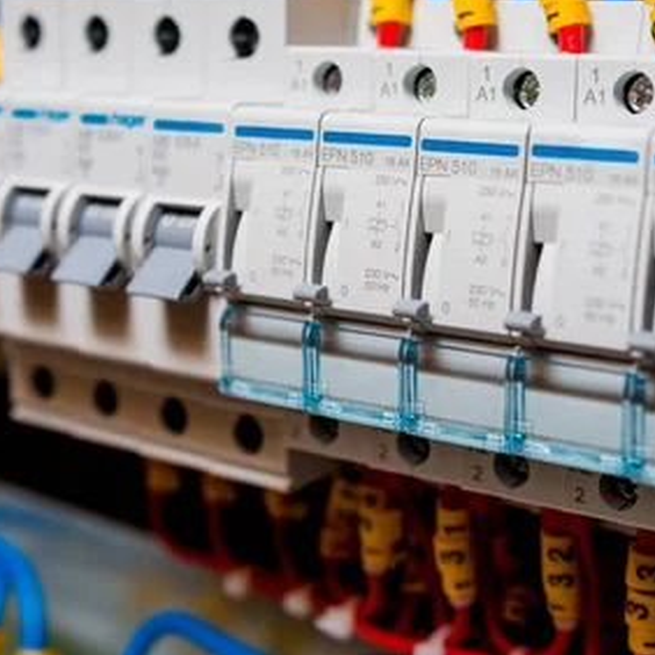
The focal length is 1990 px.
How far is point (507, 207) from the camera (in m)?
0.30
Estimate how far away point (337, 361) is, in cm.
31.7
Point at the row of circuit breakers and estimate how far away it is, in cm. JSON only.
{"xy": [595, 261], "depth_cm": 29.4}
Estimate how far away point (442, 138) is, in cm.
30.7
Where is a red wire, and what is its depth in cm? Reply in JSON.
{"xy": [591, 602], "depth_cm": 33.8}
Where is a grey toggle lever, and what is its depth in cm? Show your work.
Position in the image: (91, 249)
Opposite edges: (84, 284), (101, 203)
Span in pixels = √((101 - 84)² + (284 - 203)²) = 83 px
Physical span ≈ 1.4 cm
Distance from the camera = focal length × physical span / span in pixels = 1990 × 1.4 / 83 = 33.6 cm
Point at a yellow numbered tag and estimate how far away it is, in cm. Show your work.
Position in the image: (560, 579)
Opposite edges: (556, 535), (567, 625)
Span in pixels = √((567 - 556)² + (625 - 535)²) = 91 px
Physical span ≈ 1.5 cm
Distance from the camera = focal length × physical span / span in pixels = 1990 × 1.5 / 91 = 32.8 cm
